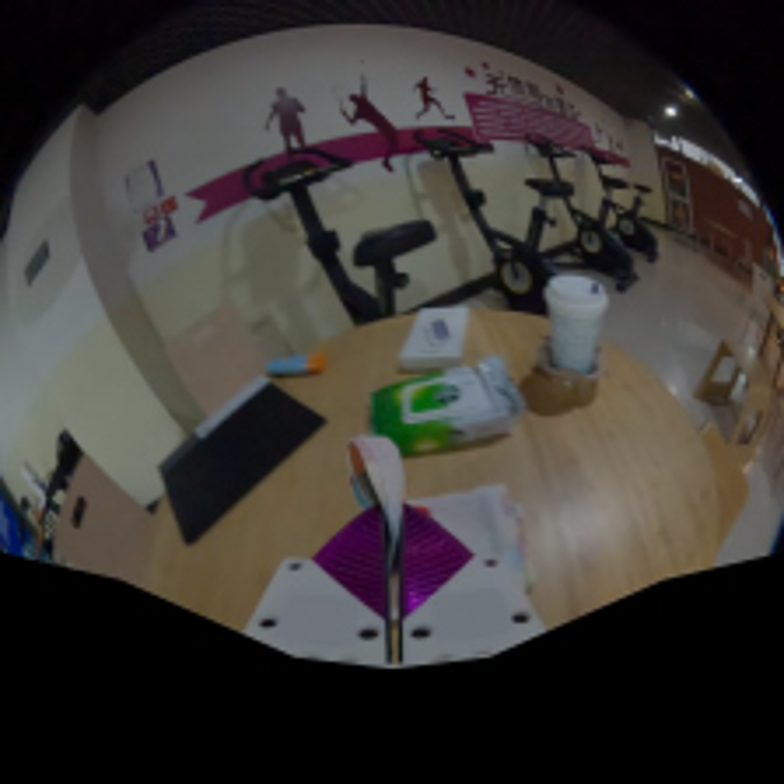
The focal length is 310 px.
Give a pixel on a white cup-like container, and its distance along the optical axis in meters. <575, 323>, 0.346 meters
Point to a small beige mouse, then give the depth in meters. I can't find the small beige mouse in this picture.
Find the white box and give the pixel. <439, 337>
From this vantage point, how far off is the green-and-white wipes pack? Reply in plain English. Along the camera's viewing axis, the green-and-white wipes pack is 0.411 meters out.
